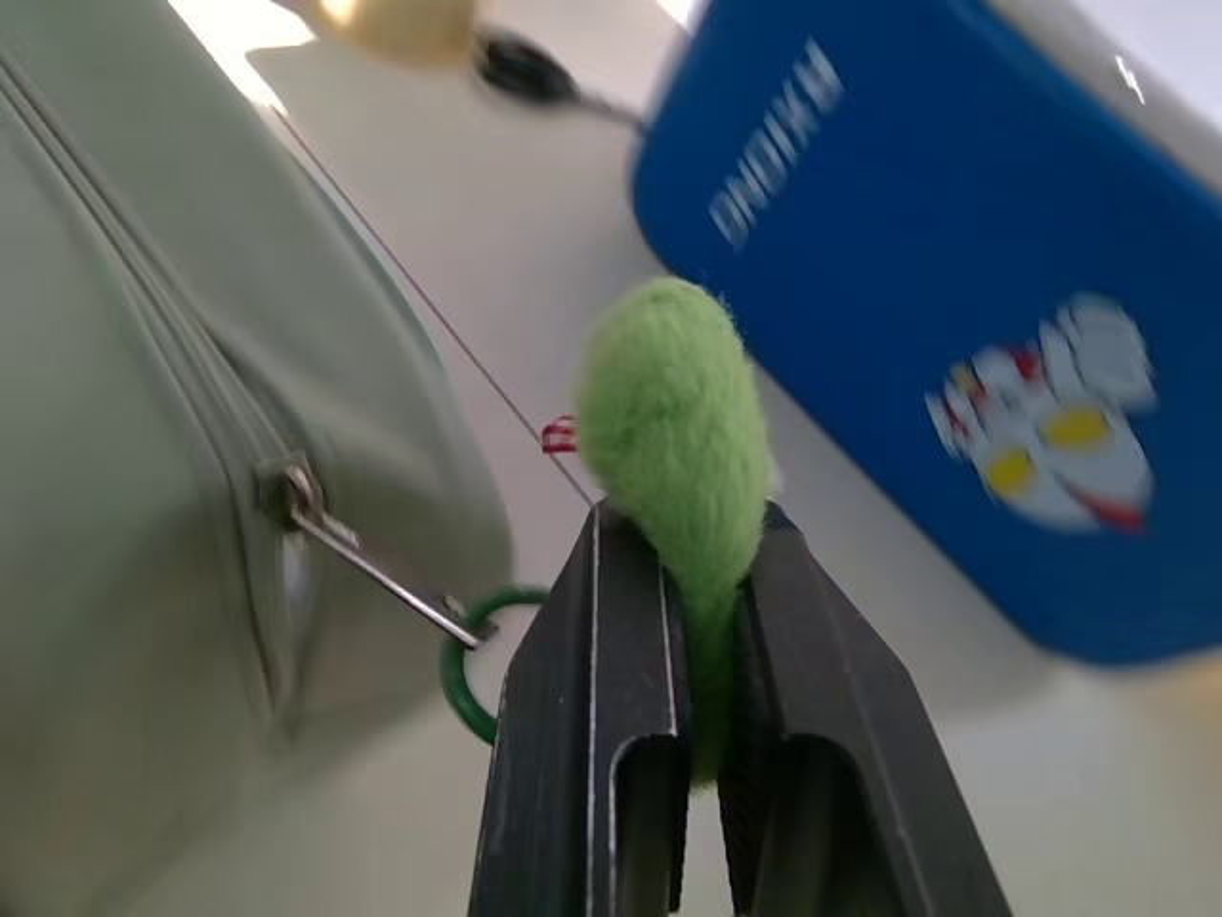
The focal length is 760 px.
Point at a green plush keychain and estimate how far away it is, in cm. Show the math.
Location: (674, 411)
Opposite edges: (640, 285), (729, 695)
Apparent span = sqrt((729 - 640)^2 + (695 - 285)^2) = 420 px
Real span: about 4.2 cm
Depth = focal length * real span / apparent span = 760 * 4.2 / 420 = 7.6 cm
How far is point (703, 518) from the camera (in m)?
0.069
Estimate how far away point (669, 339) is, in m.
0.074
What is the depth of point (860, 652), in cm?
6.4
